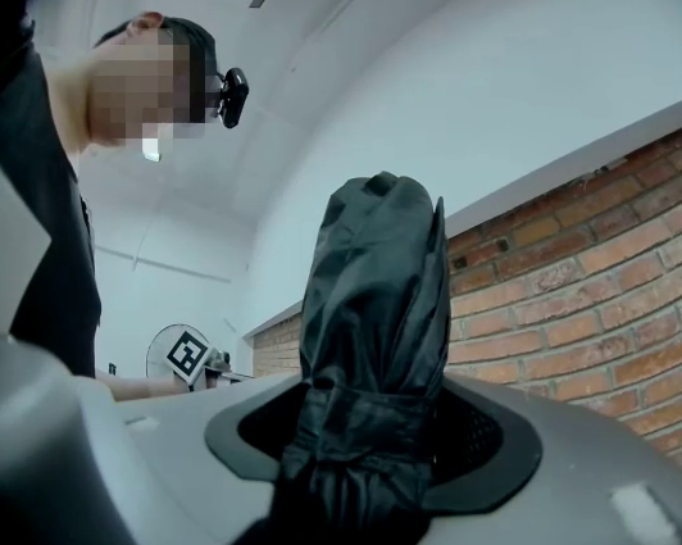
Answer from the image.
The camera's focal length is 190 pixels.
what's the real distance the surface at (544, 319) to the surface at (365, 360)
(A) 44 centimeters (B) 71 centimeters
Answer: (A) 44 centimeters
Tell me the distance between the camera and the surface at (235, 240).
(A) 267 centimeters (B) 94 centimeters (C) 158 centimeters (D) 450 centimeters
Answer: (A) 267 centimeters
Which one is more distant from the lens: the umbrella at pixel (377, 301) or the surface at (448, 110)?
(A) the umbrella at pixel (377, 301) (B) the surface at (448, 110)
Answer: (B) the surface at (448, 110)
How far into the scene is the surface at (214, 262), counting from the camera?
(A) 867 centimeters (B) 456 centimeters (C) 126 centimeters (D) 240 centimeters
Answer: (D) 240 centimeters
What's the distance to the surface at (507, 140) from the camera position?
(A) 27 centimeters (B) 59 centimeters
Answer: (A) 27 centimeters
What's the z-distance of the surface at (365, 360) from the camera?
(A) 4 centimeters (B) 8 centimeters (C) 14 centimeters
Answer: (B) 8 centimeters
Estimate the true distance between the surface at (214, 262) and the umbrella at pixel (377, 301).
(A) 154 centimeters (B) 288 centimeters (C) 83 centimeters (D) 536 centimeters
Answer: (B) 288 centimeters
